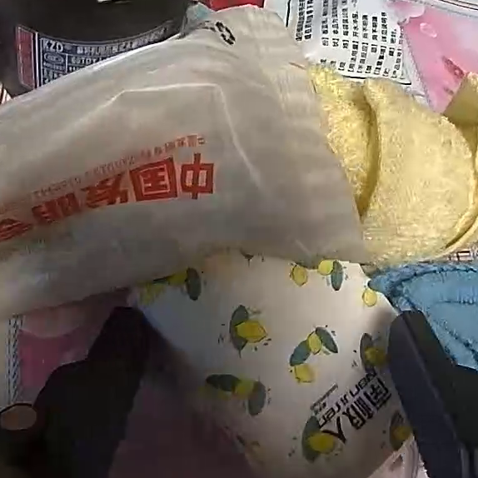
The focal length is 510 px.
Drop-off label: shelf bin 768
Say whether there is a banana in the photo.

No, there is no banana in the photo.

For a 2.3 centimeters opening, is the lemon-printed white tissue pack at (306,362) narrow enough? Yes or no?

no

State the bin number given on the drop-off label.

The drop-off label gives bin number 768.

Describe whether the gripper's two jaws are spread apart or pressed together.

The gripper's two jaws are spread apart.

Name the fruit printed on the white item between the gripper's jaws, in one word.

Lemons

